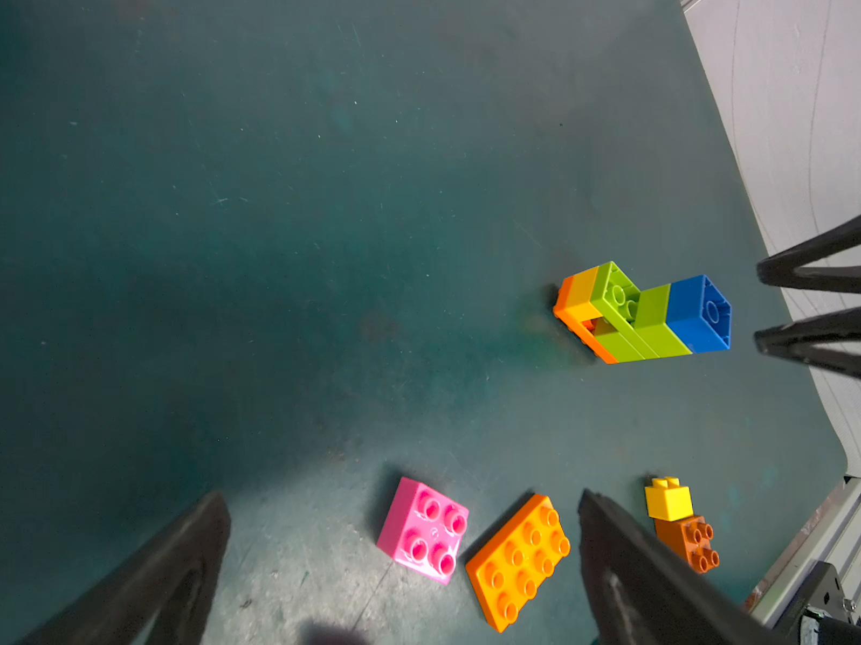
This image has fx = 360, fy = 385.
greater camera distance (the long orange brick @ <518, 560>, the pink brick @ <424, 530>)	the long orange brick
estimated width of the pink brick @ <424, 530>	4 centimeters
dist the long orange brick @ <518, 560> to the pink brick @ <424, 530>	7 centimeters
